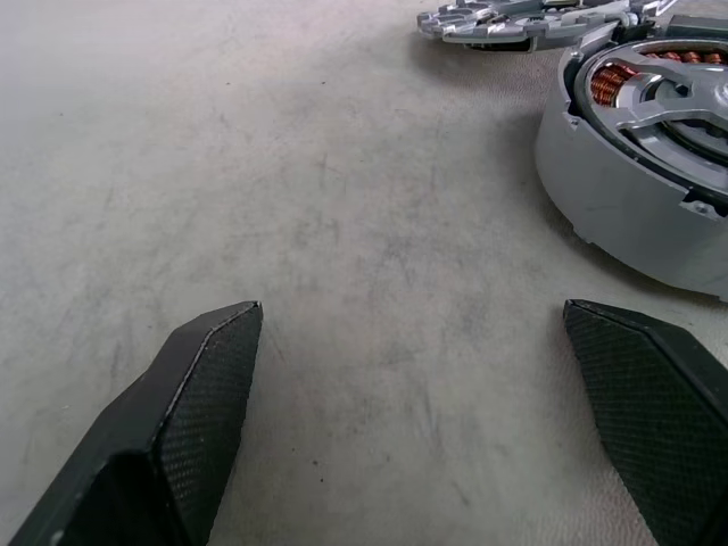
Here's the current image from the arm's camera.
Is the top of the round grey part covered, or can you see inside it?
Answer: It's uncovered, so the copper windings inside are visible.
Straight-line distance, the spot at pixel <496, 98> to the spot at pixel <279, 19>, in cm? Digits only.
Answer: 9.8
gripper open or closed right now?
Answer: Open, jaws apart
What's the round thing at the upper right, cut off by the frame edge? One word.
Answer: Motor
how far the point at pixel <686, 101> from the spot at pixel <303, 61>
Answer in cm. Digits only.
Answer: 11.5
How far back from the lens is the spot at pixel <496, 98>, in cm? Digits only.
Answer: 13.7
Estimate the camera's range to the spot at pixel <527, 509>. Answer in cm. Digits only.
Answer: 6.8
